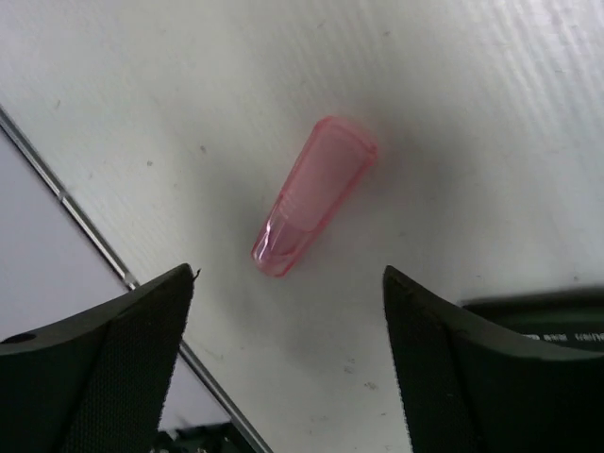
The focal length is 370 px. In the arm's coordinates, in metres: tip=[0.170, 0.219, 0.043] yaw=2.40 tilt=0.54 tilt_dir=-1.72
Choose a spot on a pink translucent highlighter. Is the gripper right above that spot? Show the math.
Pink translucent highlighter: at (316, 193)
Spot straight below the gripper: (307, 244)
Gap right in the picture ≈ 0.005 m
Gap up in the picture ≈ 0.027 m
Picture right, in the arm's axes = (cos(yaw), sin(yaw)) = (cos(2.40), sin(2.40)) = (-0.737, 0.675)
Picture up, in the arm's axes = (-sin(yaw), cos(yaw)) = (-0.675, -0.737)
Move = gap right × picture right + gap up × picture up = 0.005 × (-0.737, 0.675) + 0.027 × (-0.675, -0.737) = (-0.022, -0.017) m
New position = tip + move = (0.170, 0.219) + (-0.022, -0.017) = (0.148, 0.202) m
Length of the move = √((-0.022)² + (-0.017)²) = 0.028 m
Lined up (within 0.02 m)? 0.028 ≥ 0.02, so no
